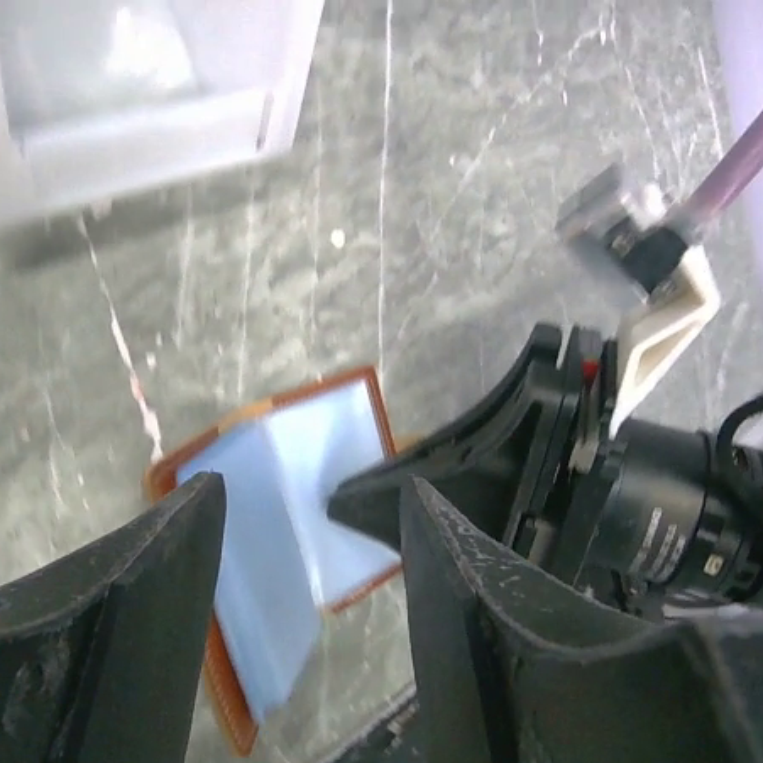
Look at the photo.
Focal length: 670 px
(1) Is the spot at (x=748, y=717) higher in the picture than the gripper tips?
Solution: No
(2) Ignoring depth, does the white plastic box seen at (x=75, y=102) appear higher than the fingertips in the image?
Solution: Yes
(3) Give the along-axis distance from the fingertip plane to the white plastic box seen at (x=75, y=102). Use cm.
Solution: 16.0 centimetres
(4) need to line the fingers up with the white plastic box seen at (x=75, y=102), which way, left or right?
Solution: Left
